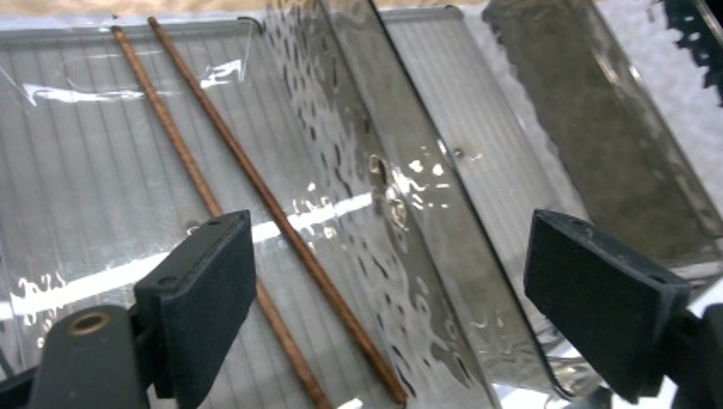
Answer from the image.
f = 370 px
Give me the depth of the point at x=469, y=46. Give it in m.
Around 0.309 m.
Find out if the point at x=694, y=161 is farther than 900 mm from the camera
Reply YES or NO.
NO.
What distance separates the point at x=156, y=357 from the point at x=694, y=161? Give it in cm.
Around 45.1 cm.
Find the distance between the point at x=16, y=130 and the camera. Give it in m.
Around 0.172 m.
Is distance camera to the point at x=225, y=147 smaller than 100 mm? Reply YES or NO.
NO.
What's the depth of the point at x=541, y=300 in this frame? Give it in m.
Around 0.092 m.
